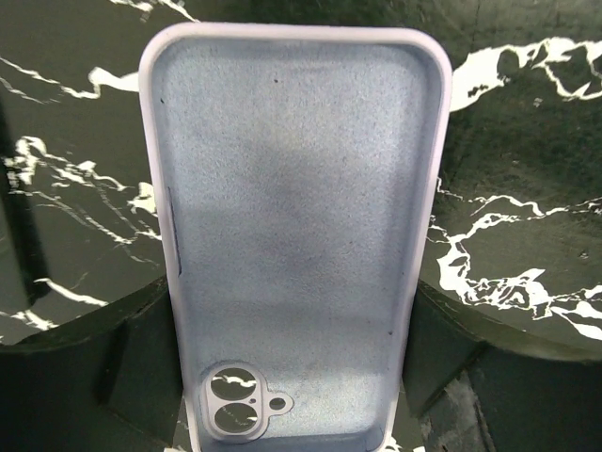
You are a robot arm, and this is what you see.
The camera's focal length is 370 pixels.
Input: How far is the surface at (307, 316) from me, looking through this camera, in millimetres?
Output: It's about 115 mm away.
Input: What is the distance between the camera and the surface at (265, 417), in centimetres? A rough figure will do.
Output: Roughly 13 cm from the viewpoint.
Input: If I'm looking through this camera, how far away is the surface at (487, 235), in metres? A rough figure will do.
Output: I'd estimate 0.15 m.
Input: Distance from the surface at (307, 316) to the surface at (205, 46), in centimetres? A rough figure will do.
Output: 8 cm or so.
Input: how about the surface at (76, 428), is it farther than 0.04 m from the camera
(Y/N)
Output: Y
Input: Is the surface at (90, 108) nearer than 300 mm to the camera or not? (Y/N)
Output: Y
